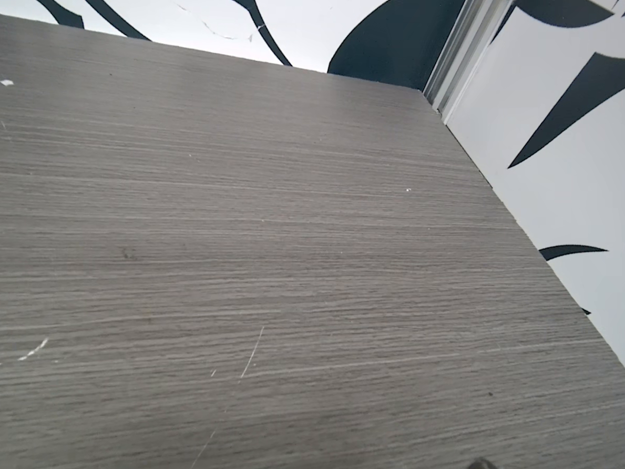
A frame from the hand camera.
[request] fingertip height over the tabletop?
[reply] The tips are 2.1 in up.
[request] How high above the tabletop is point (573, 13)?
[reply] Its height is 5.0 in.
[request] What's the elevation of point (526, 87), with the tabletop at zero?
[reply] It's 2.5 in up.
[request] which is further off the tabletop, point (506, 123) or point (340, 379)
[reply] Point (506, 123) is higher.
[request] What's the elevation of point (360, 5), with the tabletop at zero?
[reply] It's 2.6 in up.
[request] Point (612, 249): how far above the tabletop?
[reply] Its height is 0.8 in.
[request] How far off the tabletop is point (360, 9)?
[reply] It's 2.5 in up.
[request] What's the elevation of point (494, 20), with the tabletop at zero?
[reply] Its height is 3.7 in.
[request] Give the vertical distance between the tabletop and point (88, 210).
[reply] Its height is 0.0 in.
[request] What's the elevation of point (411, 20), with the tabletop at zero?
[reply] Its height is 2.6 in.
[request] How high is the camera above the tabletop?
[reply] The camera is at 6.0 in.
